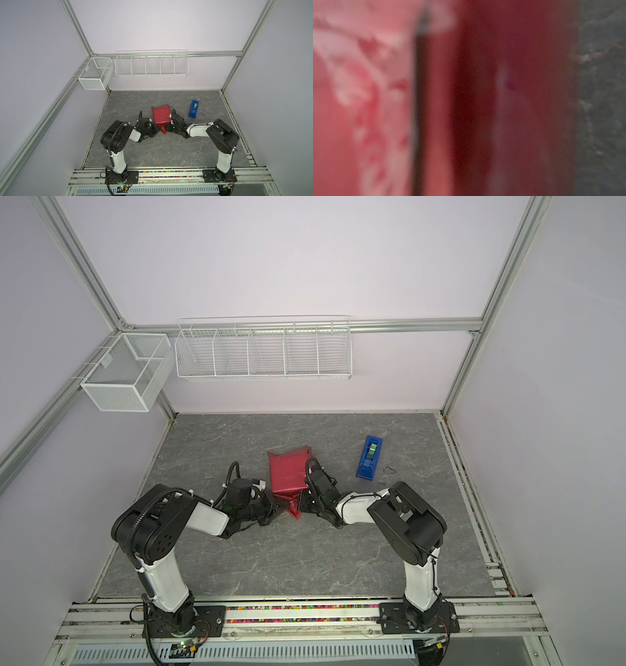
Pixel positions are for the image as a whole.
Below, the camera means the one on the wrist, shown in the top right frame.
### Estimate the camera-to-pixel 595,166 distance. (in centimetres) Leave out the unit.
7.8

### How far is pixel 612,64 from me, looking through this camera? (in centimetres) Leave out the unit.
7.6

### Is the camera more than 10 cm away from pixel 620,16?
No

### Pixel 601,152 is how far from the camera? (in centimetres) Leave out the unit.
7.7

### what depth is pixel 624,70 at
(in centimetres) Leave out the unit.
7.5

